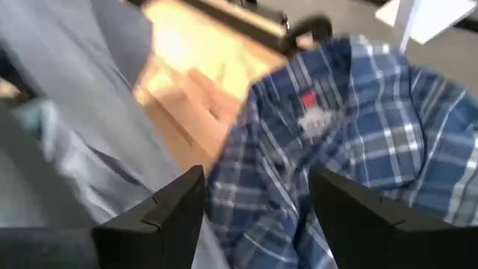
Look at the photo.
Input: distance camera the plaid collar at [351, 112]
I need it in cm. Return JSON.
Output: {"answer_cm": 24.0}
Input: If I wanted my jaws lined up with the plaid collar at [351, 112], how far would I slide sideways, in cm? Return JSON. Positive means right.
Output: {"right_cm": 10.3}
